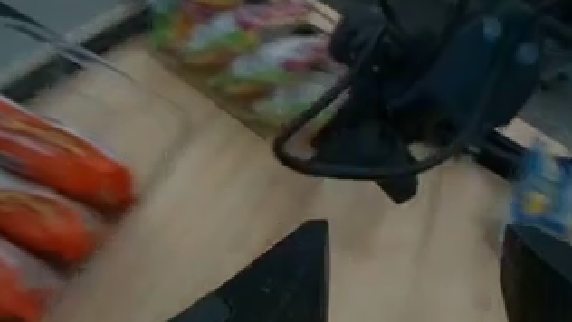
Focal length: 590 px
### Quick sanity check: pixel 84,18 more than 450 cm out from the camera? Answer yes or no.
no

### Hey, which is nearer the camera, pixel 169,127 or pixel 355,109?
pixel 355,109

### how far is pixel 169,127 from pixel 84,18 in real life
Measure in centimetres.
about 169.6 cm

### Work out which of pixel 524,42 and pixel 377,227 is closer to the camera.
pixel 524,42

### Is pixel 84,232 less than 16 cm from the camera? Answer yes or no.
no

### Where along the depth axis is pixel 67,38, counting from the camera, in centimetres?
about 62.8 cm

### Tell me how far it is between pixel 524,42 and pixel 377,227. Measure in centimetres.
about 31.1 cm

